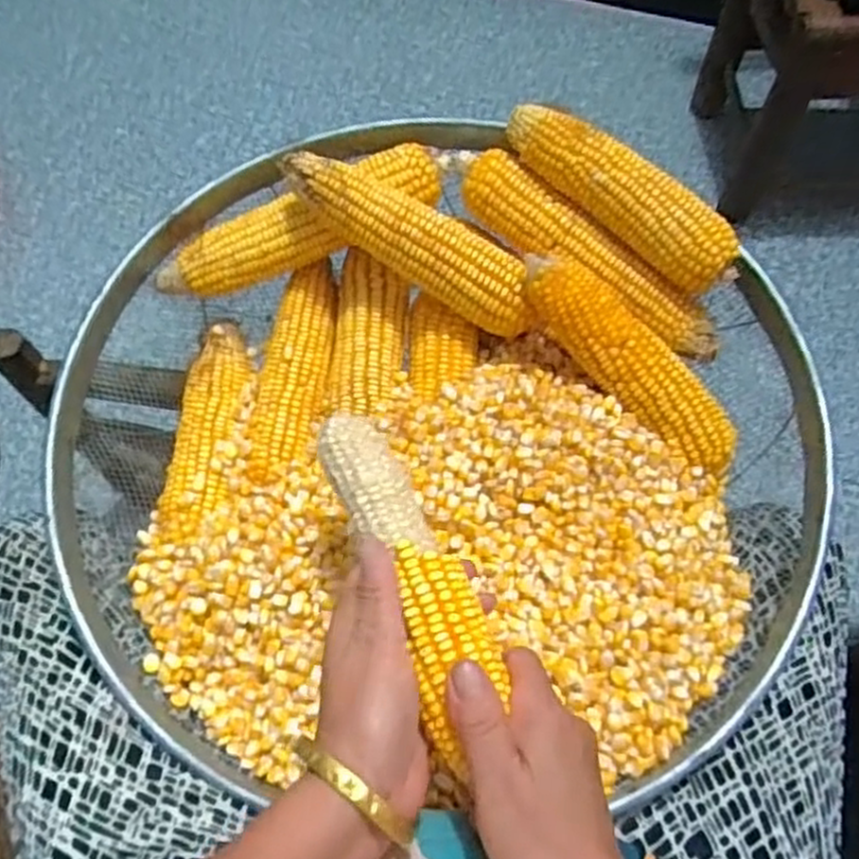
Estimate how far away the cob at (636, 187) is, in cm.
53.9
